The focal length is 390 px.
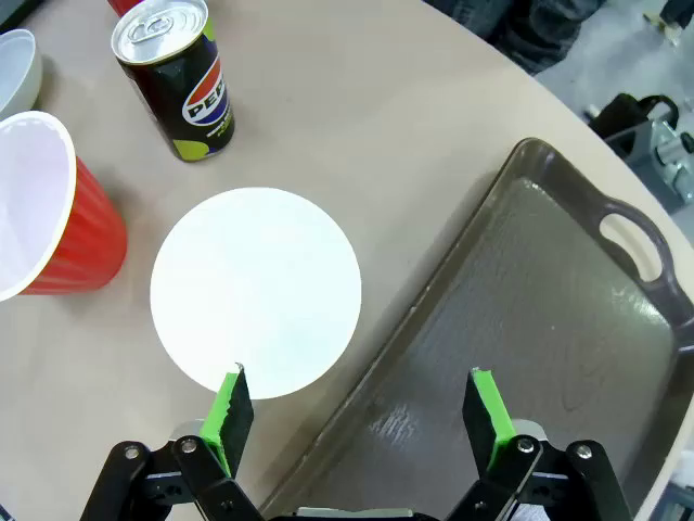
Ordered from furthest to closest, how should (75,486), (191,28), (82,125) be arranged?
(82,125) > (75,486) > (191,28)

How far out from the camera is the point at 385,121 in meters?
0.279

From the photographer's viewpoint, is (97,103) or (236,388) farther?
(97,103)

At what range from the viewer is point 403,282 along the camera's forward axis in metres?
0.260

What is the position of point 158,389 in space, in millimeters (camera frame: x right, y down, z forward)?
(-126, 78, 228)

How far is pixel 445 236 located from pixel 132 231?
0.716ft

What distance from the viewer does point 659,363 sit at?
0.276 metres

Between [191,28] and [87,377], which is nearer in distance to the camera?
[191,28]

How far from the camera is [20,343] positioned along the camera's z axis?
216 millimetres

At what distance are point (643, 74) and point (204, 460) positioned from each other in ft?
6.872

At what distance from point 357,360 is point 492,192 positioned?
14.5 cm

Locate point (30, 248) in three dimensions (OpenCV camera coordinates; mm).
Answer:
(-145, -9, 135)

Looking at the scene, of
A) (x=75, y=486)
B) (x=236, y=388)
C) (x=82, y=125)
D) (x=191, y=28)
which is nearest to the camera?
(x=236, y=388)

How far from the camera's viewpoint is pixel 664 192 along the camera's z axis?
0.937 m

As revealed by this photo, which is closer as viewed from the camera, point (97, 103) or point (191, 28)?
point (191, 28)

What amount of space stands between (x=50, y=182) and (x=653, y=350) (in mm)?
447

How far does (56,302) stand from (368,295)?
22.4 centimetres

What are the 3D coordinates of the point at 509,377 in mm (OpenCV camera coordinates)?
(110, 76, 254)

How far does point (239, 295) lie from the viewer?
199 millimetres

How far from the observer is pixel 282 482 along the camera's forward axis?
0.213m

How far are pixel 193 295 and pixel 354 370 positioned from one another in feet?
0.365

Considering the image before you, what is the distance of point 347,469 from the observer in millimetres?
231

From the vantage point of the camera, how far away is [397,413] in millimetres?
241
